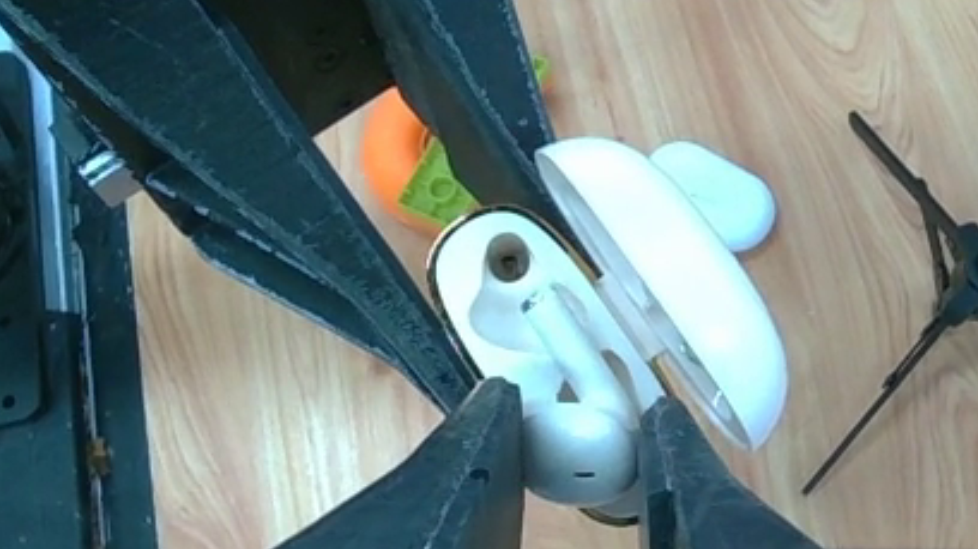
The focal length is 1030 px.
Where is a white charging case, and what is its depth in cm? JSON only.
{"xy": [672, 312], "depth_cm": 13.6}
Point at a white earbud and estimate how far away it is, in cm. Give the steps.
Pixel: (578, 444)
Edges: (578, 321), (581, 504)
Apparent size = sqrt((581 - 578)**2 + (504 - 321)**2) = 183 px
Actual size ~ 2.6 cm
Distance = focal length * actual size / apparent size = 1030 * 2.6 / 183 = 14.6 cm
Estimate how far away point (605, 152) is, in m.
0.143
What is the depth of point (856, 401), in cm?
47.8
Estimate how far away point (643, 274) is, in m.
0.137
